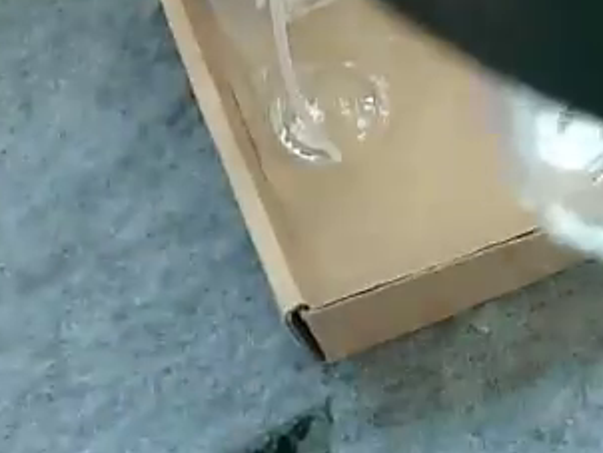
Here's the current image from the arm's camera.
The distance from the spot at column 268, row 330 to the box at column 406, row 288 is 2.2 inches.
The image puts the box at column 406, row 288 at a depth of 8.3 inches.
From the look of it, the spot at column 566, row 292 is 9.4 inches from the camera.
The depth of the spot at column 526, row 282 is 9.3 inches.
